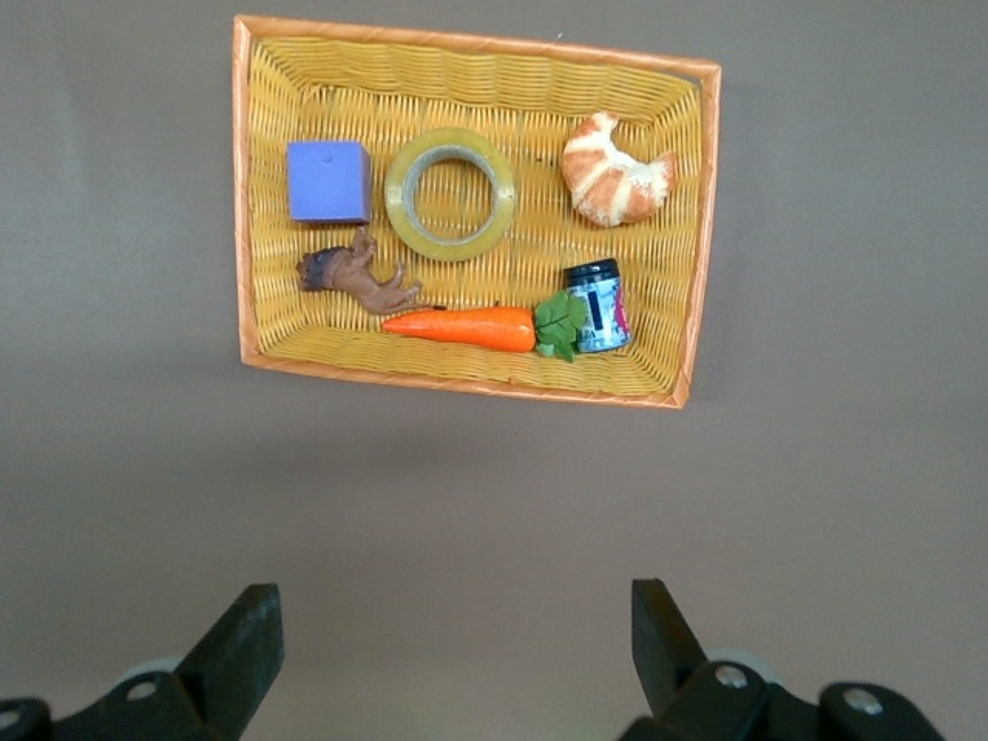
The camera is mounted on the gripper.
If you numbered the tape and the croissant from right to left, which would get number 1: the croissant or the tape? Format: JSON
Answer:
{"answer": "the croissant"}
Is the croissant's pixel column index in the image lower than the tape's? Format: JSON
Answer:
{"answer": "no"}
